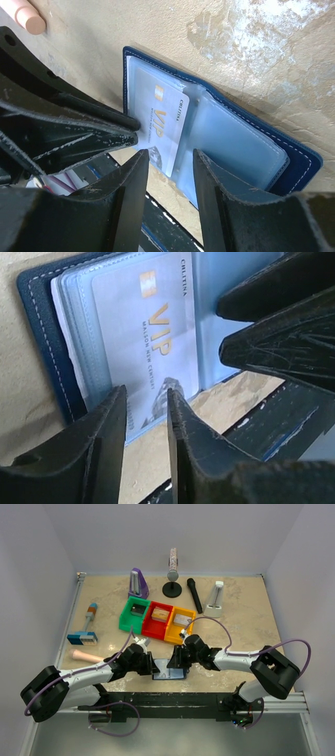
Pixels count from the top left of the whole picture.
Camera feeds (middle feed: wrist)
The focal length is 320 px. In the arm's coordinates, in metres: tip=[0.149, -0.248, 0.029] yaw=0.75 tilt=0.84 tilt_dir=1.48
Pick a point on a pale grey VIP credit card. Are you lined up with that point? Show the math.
Pale grey VIP credit card: pixel (145, 326)
Going straight down, the gripper lands at: (131, 385)
Gap right in the image ≈ 0.007 m
Gap up in the image ≈ 0.029 m
Image right, in the arm's axes = (cos(yaw), sin(yaw)) = (cos(0.75), sin(0.75)) = (0.732, 0.682)
Image up, in the arm's axes = (-sin(yaw), cos(yaw)) = (-0.682, 0.732)
Move = gap right × image right + gap up × image up = 0.007 × (0.732, 0.682) + 0.029 × (-0.682, 0.732) = (-0.015, 0.026) m
New position = tip + move = (0.149, -0.248) + (-0.015, 0.026) = (0.134, -0.222) m
Length of the move = √((-0.015)² + 0.026²) = 0.030 m
Lined up (within 0.02 m)? 0.030 ≥ 0.02, so no
